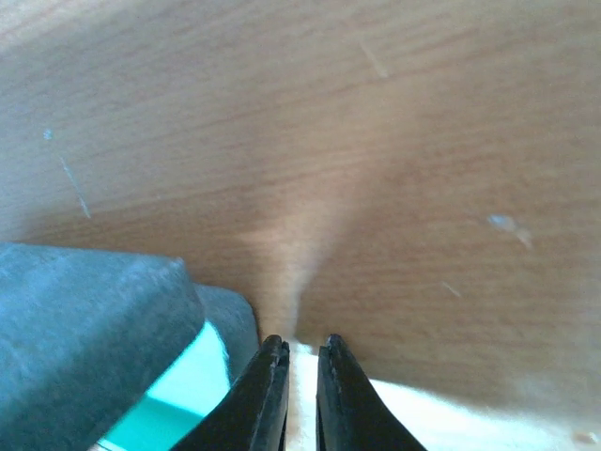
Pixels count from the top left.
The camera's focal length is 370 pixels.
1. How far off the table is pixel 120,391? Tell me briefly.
Its height is 4.6 cm.
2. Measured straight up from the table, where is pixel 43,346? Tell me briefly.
Its height is 5.1 cm.
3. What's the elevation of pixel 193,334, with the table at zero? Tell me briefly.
It's 2.8 cm up.
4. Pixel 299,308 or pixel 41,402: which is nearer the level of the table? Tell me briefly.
Pixel 299,308 is lower.
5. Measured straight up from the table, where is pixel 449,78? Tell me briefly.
Its height is 0.0 cm.
